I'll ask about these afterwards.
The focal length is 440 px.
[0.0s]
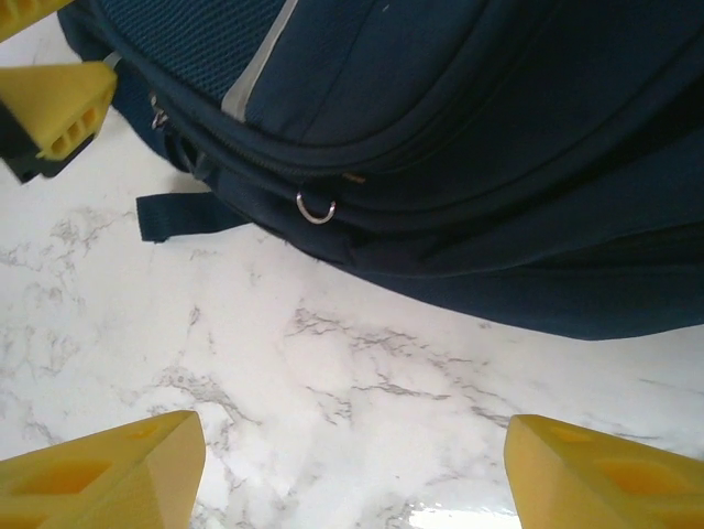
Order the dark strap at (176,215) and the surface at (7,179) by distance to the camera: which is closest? Of the surface at (7,179) and the dark strap at (176,215), the one nearer the lens is the dark strap at (176,215).
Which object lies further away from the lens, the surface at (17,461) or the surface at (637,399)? In terms of distance to the camera, between the surface at (17,461) and the surface at (637,399) the larger belongs to the surface at (637,399).
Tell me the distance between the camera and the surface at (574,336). Relative to the camera, the surface at (574,336) sits at a depth of 0.142 m.
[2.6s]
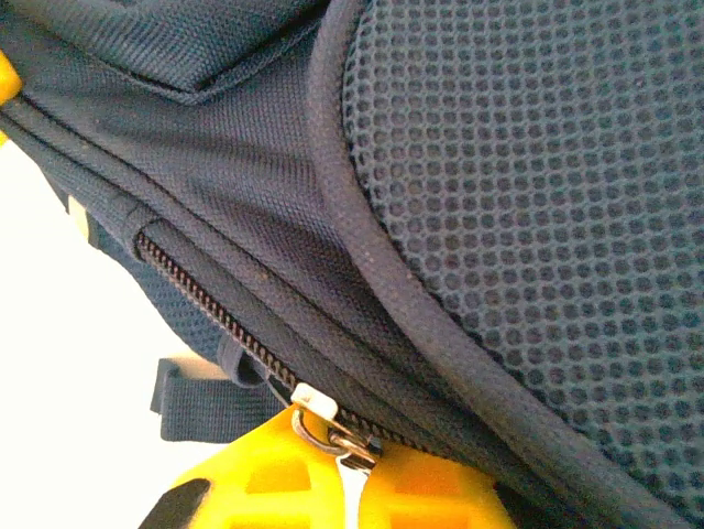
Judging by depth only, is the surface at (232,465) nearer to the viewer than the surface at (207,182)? yes
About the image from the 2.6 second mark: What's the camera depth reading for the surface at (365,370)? The surface at (365,370) has a depth from the camera of 0.078 m.
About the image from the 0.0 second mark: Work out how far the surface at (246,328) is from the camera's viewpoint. Measured from the camera, the surface at (246,328) is 0.242 m away.
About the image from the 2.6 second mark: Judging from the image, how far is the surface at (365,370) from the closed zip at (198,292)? The 3D distance between the surface at (365,370) and the closed zip at (198,292) comes to 0.039 m.
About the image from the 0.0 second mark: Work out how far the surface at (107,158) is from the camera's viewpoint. From the lens, the surface at (107,158) is about 0.320 m away.
